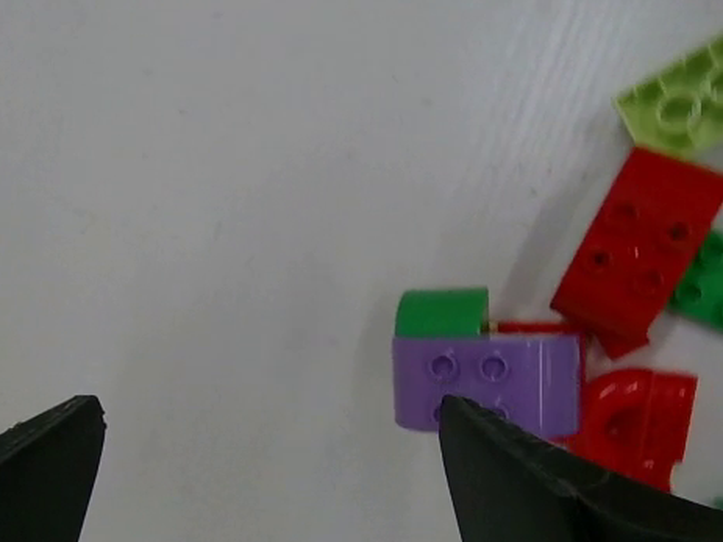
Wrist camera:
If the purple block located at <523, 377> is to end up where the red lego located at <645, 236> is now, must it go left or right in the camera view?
Right

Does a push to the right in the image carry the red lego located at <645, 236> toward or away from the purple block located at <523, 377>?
Away from

